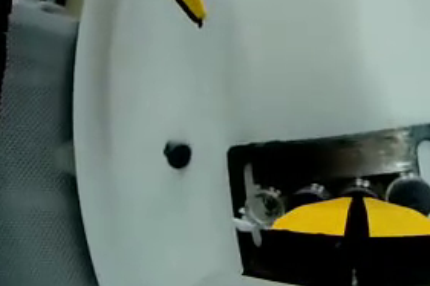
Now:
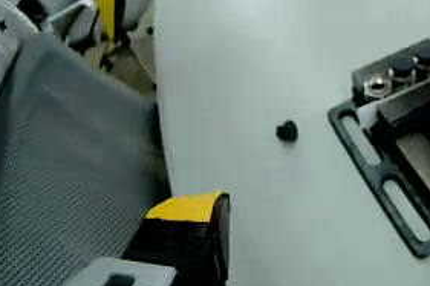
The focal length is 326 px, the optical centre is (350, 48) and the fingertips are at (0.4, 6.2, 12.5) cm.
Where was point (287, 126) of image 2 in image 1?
[179, 150]
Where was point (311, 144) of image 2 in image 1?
[201, 179]
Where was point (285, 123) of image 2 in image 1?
[178, 144]
